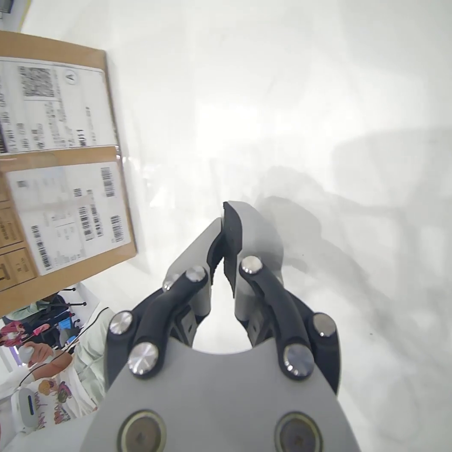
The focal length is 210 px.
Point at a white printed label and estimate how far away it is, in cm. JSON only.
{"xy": [71, 211], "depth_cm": 20.1}
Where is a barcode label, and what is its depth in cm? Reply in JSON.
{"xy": [35, 231], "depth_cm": 18.0}
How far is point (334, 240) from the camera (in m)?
0.112
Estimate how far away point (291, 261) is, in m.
0.134
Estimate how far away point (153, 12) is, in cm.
14.5
